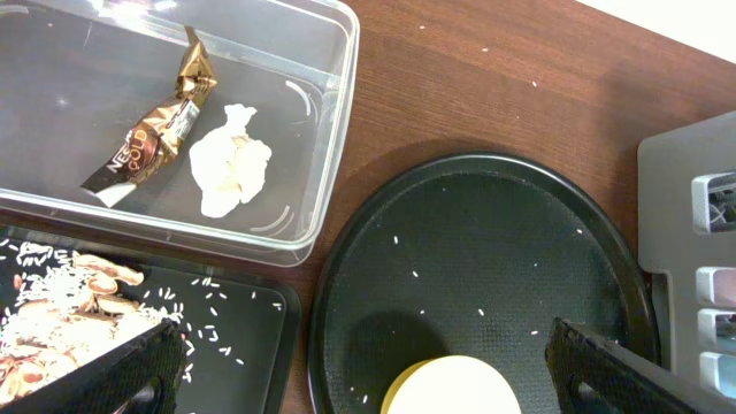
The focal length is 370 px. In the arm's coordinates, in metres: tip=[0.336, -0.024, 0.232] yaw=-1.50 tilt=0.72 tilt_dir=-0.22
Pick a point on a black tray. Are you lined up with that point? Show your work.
Black tray: pixel (478, 222)
Where the gripper would land if it went straight down: (298, 307)
Error right in the picture ≈ 0.178 m
Error up in the picture ≈ 0.085 m
Picture right, in the arm's axes = (cos(yaw), sin(yaw)) = (cos(-1.50), sin(-1.50)) = (0.071, -0.997)
Picture up, in the arm's axes = (-sin(yaw), cos(yaw)) = (0.997, 0.071)
Move = error right · picture right + error up · picture up = 0.178 · (0.071, -0.997) + 0.085 · (0.997, 0.071) = (0.097, -0.171) m
New position = tip + move = (0.336, -0.024) + (0.097, -0.171) = (0.433, -0.195) m
Length of the move = √(0.097² + (-0.171)²) = 0.197 m
Lined up (within 0.02 m)? 0.197 ≥ 0.02, so no
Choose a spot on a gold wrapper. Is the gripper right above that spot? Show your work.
Gold wrapper: pixel (150, 150)
Where the gripper would land if it went straight down: (298, 307)
Error right in the picture ≈ -0.123 m
Error up in the picture ≈ 0.121 m
Picture right, in the arm's axes = (cos(yaw), sin(yaw)) = (cos(-1.50), sin(-1.50)) = (0.071, -0.997)
Picture up, in the arm's axes = (-sin(yaw), cos(yaw)) = (0.997, 0.071)
Move = error right · picture right + error up · picture up = -0.123 · (0.071, -0.997) + 0.121 · (0.997, 0.071) = (0.112, 0.131) m
New position = tip + move = (0.336, -0.024) + (0.112, 0.131) = (0.448, 0.107) m
Length of the move = √(0.112² + 0.131²) = 0.172 m
Lined up (within 0.02 m)? 0.172 ≥ 0.02, so no
